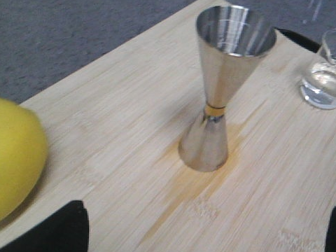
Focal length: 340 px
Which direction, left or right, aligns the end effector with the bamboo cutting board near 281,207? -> right
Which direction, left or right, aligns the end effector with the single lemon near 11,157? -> left
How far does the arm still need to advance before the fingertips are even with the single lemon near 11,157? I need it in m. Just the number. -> 0.075
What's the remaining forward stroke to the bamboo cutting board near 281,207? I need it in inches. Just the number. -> 4.8
